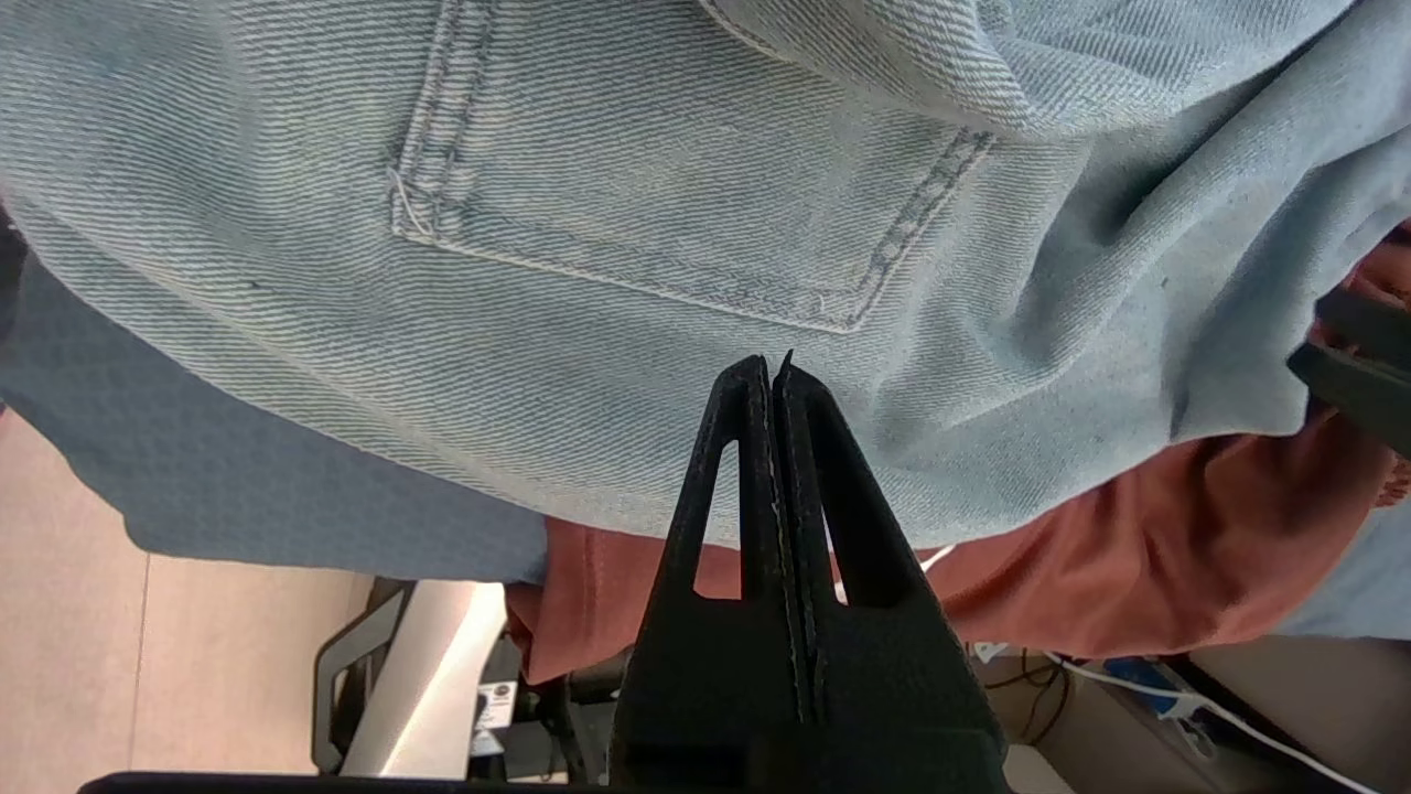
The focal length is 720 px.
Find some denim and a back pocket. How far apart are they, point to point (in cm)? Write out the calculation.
Denim: at (453, 216), depth ≈ 14.0 cm
Back pocket: at (639, 158), depth ≈ 14.6 cm
Offset in the image plane ≈ 3.8 cm
Depth offset = 14.6 - 14.0 = 0.6 cm
Distance = √(offset in the image plane² + depth offset²) = √(3.8² + 0.6²) = 3.8 cm
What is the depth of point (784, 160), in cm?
15.4
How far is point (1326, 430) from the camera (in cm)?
32.2
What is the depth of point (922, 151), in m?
0.160
